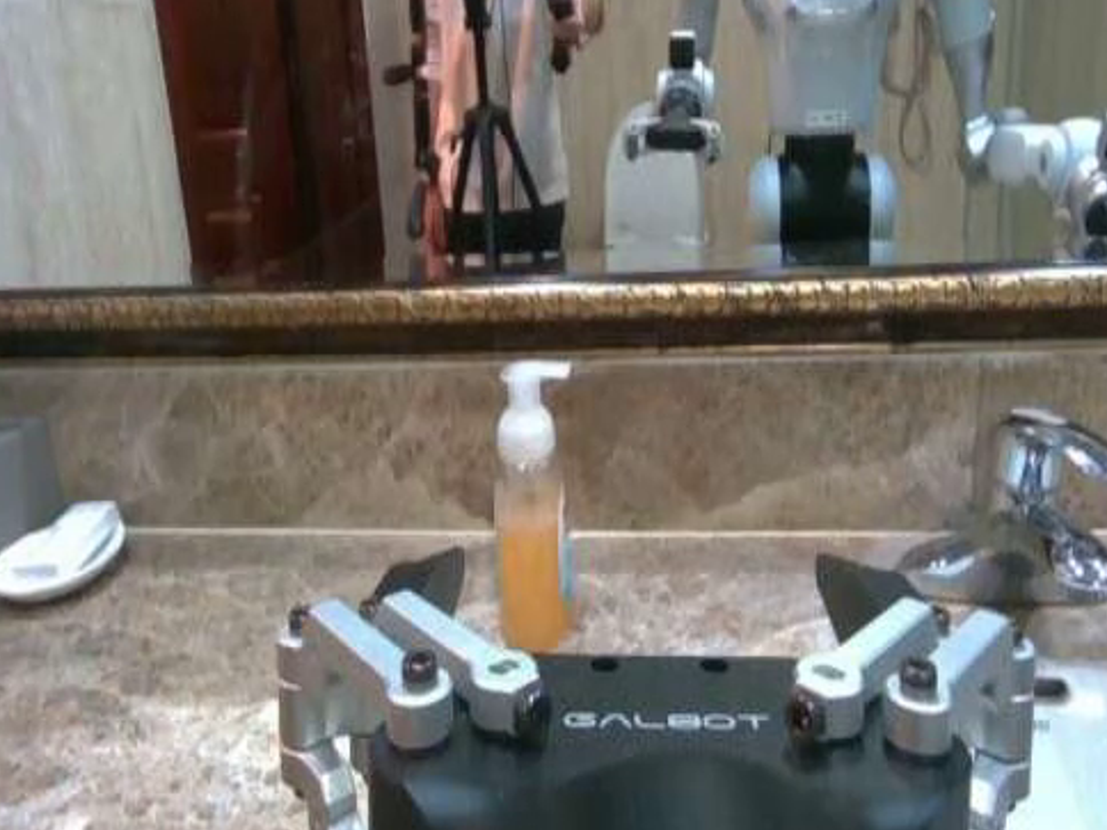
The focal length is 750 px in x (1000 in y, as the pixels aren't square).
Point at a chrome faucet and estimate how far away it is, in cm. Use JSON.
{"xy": [1014, 552], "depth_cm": 56.0}
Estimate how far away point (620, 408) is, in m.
0.675
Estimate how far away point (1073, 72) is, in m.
2.234
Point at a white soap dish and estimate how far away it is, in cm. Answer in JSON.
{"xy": [58, 559], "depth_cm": 65.8}
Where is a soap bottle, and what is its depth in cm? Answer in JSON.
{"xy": [536, 575], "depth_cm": 56.6}
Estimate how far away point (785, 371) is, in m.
0.653
